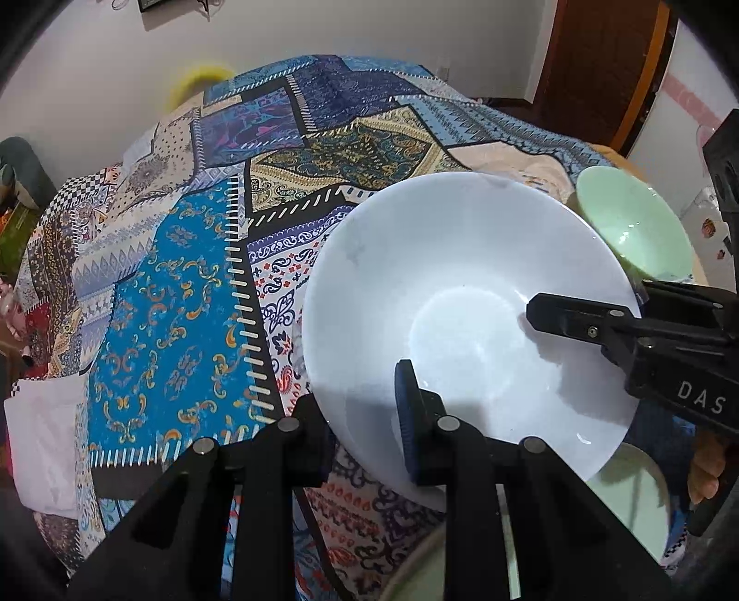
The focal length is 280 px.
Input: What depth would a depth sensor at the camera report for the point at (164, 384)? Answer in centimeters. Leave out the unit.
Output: 15.6
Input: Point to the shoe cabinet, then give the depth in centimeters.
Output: no shoe cabinet visible
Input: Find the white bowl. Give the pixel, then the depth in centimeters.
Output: (462, 287), 14.4 cm
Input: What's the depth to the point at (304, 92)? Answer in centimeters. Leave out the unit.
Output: 39.9
